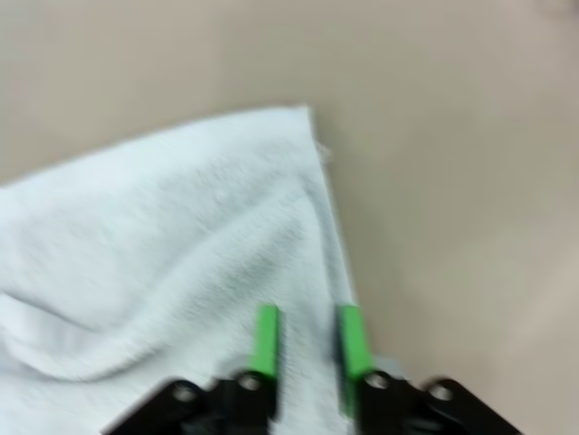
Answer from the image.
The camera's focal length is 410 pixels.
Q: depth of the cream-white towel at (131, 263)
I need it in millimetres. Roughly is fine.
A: 174
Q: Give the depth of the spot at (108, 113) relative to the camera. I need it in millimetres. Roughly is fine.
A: 164
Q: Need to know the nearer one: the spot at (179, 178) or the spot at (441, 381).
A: spot at (441, 381)
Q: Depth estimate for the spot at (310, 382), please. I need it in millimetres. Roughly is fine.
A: 162
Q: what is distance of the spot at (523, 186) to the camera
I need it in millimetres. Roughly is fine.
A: 174
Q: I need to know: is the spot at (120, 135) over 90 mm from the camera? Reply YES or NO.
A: YES.
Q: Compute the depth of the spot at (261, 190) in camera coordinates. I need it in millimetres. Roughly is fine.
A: 160
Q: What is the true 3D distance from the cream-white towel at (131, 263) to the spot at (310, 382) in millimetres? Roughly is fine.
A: 93
